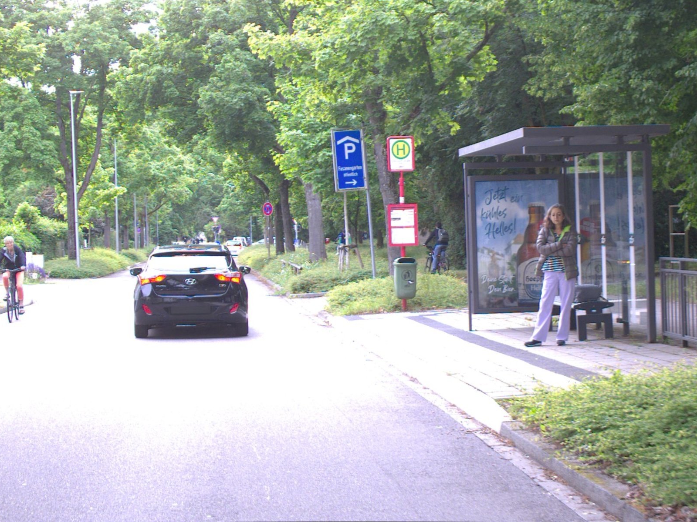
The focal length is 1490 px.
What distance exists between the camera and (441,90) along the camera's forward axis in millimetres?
28774

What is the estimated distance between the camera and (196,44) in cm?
5127

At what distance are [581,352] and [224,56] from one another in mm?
36890

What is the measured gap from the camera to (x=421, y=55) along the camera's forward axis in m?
28.6

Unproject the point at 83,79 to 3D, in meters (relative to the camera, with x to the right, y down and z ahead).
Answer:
(-12.10, -8.26, 68.15)

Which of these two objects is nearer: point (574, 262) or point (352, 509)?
point (352, 509)

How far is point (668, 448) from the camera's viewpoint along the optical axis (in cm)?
806

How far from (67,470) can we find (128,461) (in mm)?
502

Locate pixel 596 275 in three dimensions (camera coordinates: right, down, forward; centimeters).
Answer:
(338, 19, 2036)

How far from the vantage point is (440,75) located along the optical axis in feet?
94.4

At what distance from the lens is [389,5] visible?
2662cm

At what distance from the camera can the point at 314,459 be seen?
33.8ft

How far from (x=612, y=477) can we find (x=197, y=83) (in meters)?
44.8

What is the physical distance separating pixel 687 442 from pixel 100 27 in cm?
6127

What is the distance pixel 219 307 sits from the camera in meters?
22.5

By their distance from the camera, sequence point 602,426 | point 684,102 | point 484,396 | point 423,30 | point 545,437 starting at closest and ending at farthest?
point 602,426 → point 545,437 → point 484,396 → point 423,30 → point 684,102

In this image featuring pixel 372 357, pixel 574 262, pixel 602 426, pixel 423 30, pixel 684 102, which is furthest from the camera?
pixel 684 102

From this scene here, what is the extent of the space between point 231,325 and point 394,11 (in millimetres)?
6869

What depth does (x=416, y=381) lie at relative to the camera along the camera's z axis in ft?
51.0

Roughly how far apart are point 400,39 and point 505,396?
1487 centimetres

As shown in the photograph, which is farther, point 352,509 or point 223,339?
point 223,339

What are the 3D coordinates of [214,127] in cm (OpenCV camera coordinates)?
(-475, -470, 5289)
